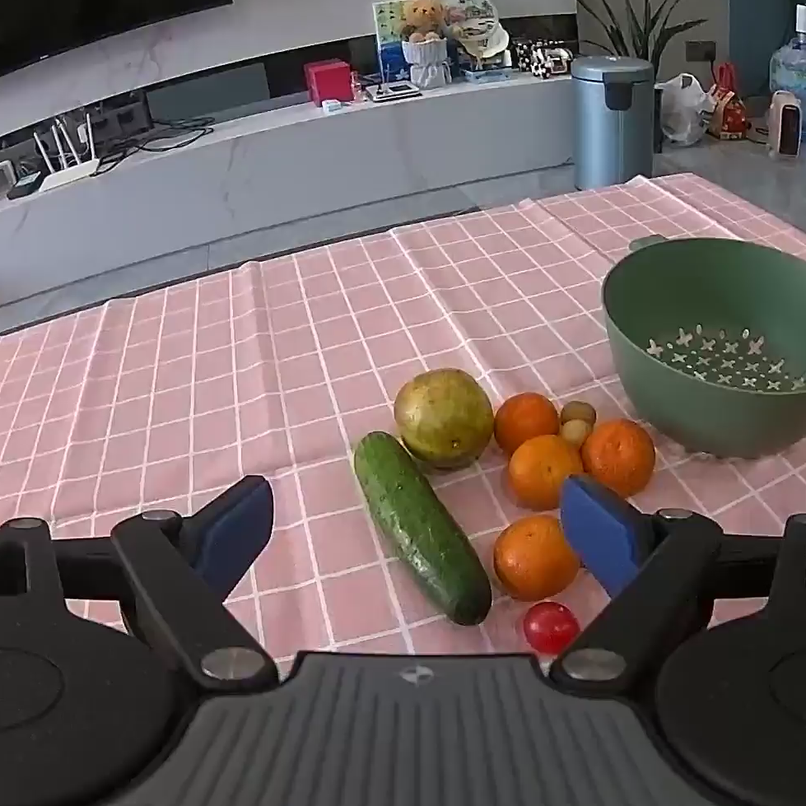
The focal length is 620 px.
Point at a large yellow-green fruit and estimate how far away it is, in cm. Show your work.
Position in the image: (444, 417)
Edge pixels: (413, 379), (478, 458)
Size in pixels = √((478 − 413)² + (458 − 379)²) = 102 px
Actual size ≈ 6.4 cm
Depth = focal length × actual size ÷ size in pixels = 620 × 6.4 ÷ 102 = 38.9 cm
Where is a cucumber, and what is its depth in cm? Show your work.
Position in the image: (421, 527)
Edge pixels: (392, 549), (449, 512)
Size in pixels = √((449 − 392)² + (549 − 512)²) = 68 px
Actual size ≈ 3.8 cm
Depth = focal length × actual size ÷ size in pixels = 620 × 3.8 ÷ 68 = 34.6 cm
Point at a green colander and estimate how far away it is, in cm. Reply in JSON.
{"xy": [734, 317], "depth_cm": 45.9}
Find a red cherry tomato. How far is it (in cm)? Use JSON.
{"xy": [551, 626], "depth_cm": 27.6}
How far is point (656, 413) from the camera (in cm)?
36.5
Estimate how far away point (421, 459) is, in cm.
40.8
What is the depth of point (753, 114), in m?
2.27
